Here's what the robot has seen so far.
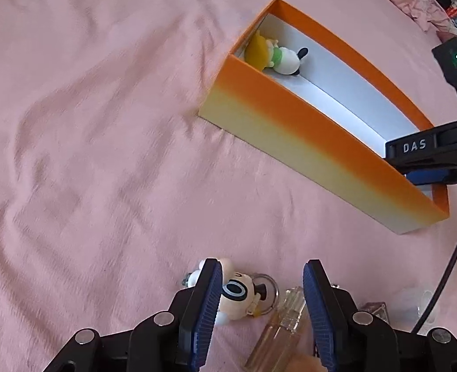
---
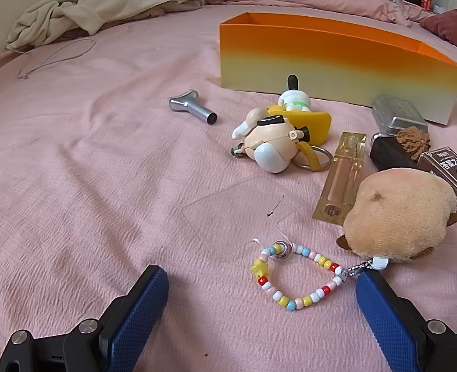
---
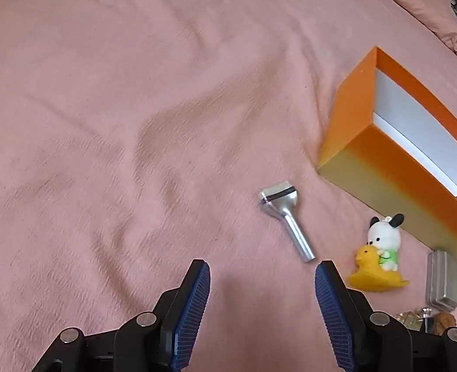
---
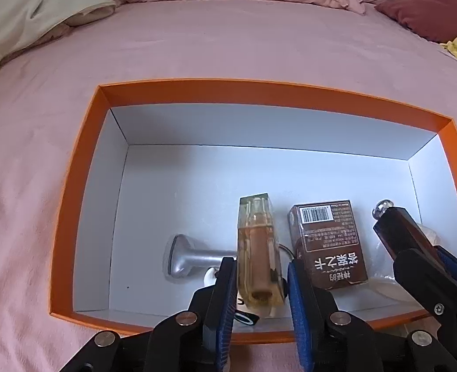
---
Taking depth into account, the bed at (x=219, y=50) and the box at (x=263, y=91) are 11 inches apart.
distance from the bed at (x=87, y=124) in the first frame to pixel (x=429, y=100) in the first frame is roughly 22 inches
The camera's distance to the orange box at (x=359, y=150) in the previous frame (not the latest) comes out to 6 inches.
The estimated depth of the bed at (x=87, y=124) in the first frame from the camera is 7 inches.
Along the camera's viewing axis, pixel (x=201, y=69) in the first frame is 9 inches out.
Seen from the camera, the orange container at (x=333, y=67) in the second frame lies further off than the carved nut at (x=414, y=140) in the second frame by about 2 inches.
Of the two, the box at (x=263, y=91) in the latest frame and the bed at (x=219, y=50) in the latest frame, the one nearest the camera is the box.
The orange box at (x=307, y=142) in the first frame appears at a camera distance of 7 inches.
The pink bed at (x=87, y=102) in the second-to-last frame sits 6 inches from the camera.
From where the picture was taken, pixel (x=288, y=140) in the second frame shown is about 6 inches away.
